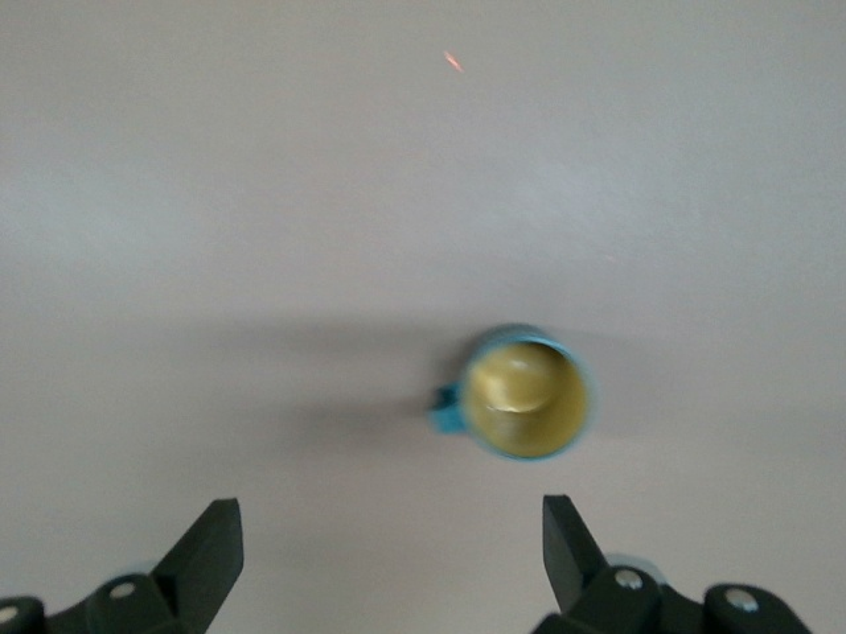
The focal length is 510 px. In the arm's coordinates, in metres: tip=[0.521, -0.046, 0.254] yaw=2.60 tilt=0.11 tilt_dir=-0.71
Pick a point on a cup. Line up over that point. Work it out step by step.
Cup: at (521, 396)
Going straight down, the gripper lands at: (443, 361)
Gap right in the picture ≈ 0.062 m
Gap up in the picture ≈ -0.027 m
Picture right, in the arm's axes = (cos(yaw), sin(yaw)) = (cos(2.60), sin(2.60)) = (-0.857, 0.516)
Picture up, in the arm's axes = (-sin(yaw), cos(yaw)) = (-0.516, -0.857)
Move = gap right · picture right + gap up · picture up = 0.062 · (-0.857, 0.516) + (-0.027) · (-0.516, -0.857) = (-0.039, 0.055) m
Goal = tip + move = (0.521, -0.046) + (-0.039, 0.055) = (0.482, 0.009) m
Distance to move = √((-0.039)² + 0.055²) = 0.067 m
Already lined up (within 0.02 m)? 0.067 ≥ 0.02, so no
